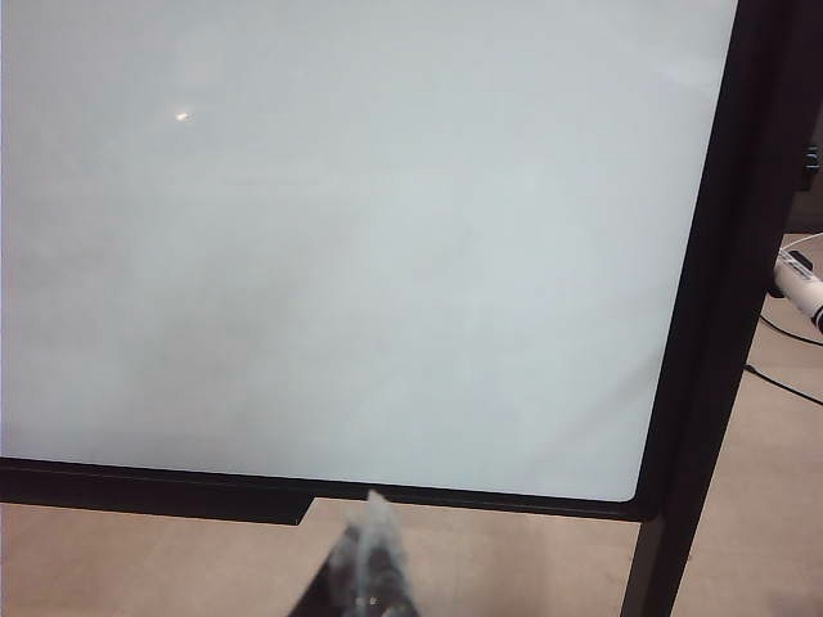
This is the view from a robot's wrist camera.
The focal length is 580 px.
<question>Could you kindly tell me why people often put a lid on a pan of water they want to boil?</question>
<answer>A lid traps heat and steam, so the water boils sooner.</answer>
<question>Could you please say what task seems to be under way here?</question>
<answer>No particular task is clear from this photo, as nothing is plainly being handled.</answer>
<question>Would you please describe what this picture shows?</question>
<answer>A large, blank, whitish panel with a black frame fills most of the view, with a beige surface below it, a white object and dark cables at the right, and a blurry grey and black shape at the bottom edge.</answer>
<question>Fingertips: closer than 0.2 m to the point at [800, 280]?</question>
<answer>No.</answer>
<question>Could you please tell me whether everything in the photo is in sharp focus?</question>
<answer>No, the object at the bottom edge is blurry, while the edges of the dark frame look fairly clear.</answer>
